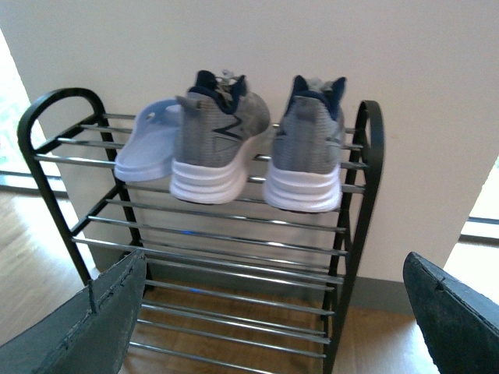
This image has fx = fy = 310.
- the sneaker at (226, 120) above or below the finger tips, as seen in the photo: Above
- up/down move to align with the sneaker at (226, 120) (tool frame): Down by 31 mm
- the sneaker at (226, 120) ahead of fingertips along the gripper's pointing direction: 246 mm
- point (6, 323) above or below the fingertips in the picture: Below
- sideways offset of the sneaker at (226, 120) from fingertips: Left by 33 mm
